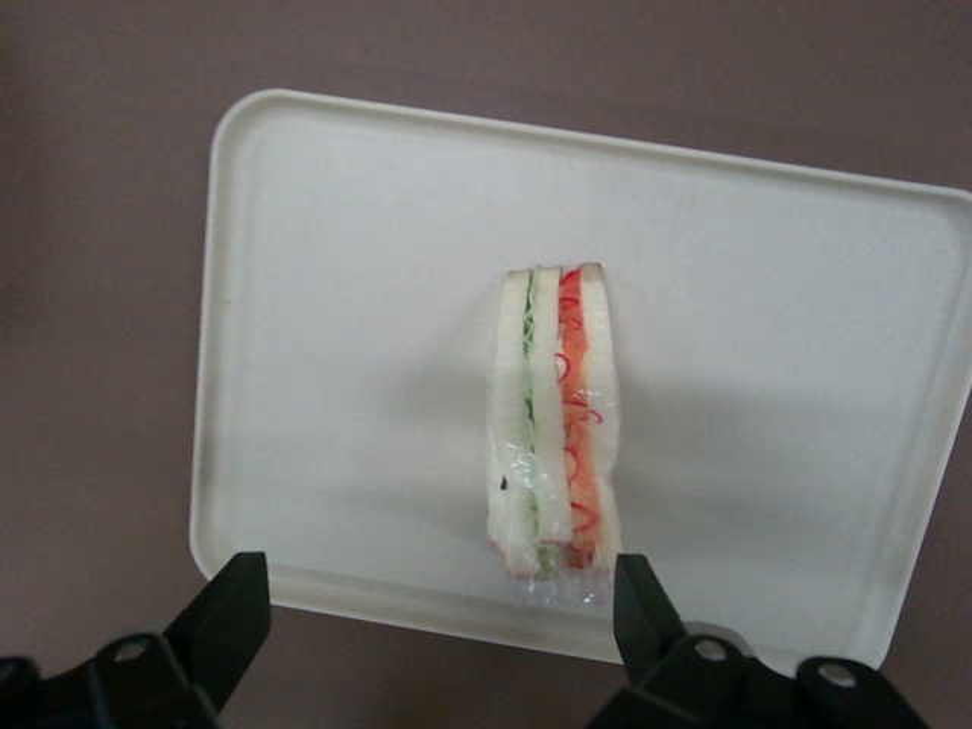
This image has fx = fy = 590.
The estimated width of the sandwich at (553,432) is 5 cm.
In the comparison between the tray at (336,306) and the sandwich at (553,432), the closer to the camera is the sandwich.
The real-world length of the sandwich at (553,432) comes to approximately 14 cm.
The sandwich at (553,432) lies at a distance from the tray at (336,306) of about 13 cm.
